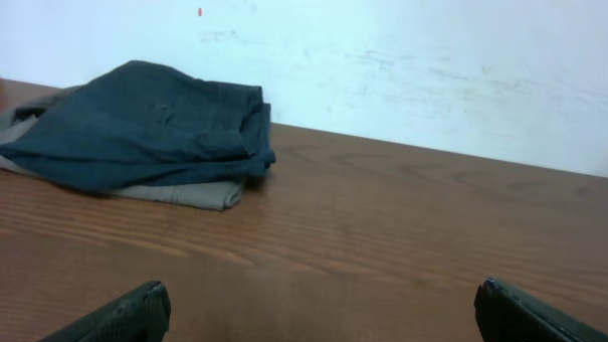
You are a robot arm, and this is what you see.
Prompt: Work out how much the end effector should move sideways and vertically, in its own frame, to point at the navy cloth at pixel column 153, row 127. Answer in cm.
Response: Left 20.9 cm; down 4.3 cm.

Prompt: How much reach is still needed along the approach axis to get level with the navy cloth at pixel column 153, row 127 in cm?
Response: Approx. 31.6 cm.

